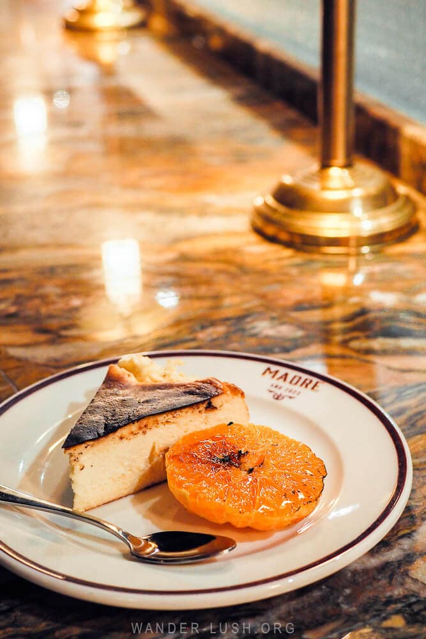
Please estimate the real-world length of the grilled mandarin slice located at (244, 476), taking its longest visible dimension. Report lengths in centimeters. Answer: close to 7.0 cm
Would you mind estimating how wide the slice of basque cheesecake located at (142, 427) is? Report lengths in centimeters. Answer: Looks like 5.7 cm.
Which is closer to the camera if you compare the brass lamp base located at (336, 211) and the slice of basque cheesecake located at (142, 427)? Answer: The slice of basque cheesecake is the nearer one.
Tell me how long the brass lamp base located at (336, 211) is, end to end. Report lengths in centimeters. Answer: I'd put the brass lamp base located at (336, 211) at 11.5 cm.
